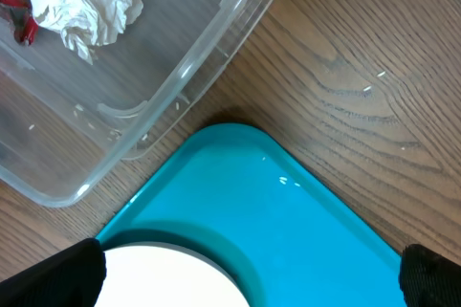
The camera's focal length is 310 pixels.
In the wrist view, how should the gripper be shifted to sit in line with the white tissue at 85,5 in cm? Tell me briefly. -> The offset is 10.2 cm left and 6.7 cm up.
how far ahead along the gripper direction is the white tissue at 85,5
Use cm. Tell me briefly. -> About 13.4 cm.
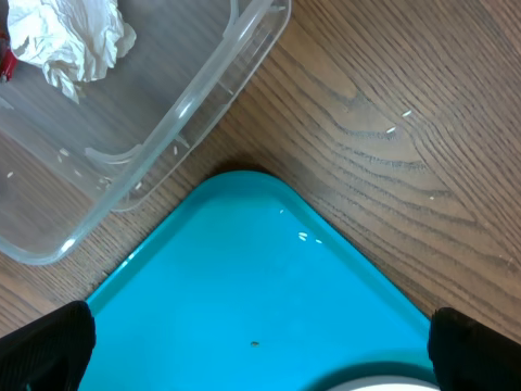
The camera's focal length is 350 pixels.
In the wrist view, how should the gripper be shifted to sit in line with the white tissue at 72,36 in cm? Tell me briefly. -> The offset is 10.2 cm left and 6.7 cm up.
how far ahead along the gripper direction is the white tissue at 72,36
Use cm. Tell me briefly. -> About 13.5 cm.
